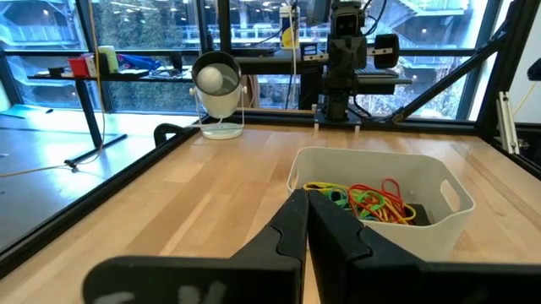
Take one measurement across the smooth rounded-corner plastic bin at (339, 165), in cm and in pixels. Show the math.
Physical span ≈ 21.3 cm
Edges: (305, 147), (463, 225)
Span in pixels = √((463 - 305)² + (225 - 147)²) = 176 px
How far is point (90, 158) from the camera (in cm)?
298.3
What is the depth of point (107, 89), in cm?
388.5
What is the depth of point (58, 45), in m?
3.400
